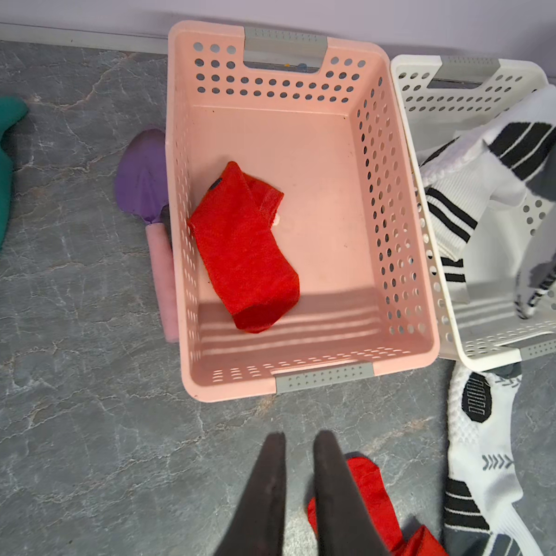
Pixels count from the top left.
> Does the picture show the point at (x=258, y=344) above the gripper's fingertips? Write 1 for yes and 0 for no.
1.
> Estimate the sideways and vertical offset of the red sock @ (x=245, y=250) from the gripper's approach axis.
0.045 m to the left, then 0.028 m down.
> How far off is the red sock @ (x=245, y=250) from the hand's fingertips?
0.219 m.
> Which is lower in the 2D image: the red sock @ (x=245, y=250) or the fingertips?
The fingertips.
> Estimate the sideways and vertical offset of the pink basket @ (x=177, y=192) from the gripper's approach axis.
0.092 m to the left, then 0.030 m up.
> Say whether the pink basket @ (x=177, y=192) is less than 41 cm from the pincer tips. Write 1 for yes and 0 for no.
1
